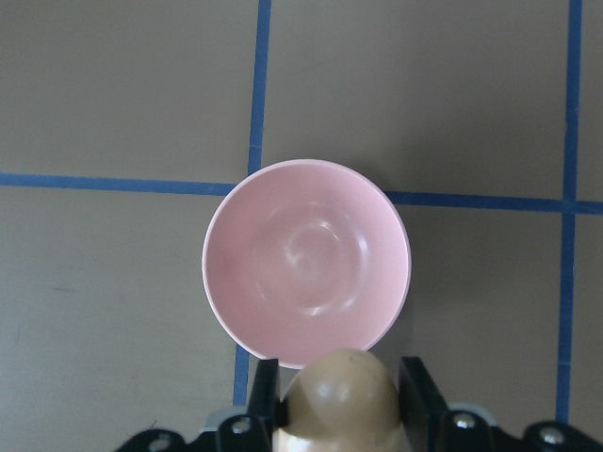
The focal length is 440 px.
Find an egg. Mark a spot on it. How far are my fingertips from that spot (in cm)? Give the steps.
Where the fingertips would meet: at (337, 384), depth ≈ 16.0 cm
Egg: at (341, 400), depth ≈ 14.2 cm
Forward = object depth − fingertip depth = 14.2 − 16.0 = -1.8 cm
Right of the fingertips ≈ 0.0 cm
Down from the fingertips ≈ -0.1 cm
Straight-line distance = √(forward² + right² + down²) = √((-1.8)² + 0.0² + (-0.1)²) = 1.8 cm
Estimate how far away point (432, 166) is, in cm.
33.5
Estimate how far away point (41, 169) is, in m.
0.35
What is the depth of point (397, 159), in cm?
33.6
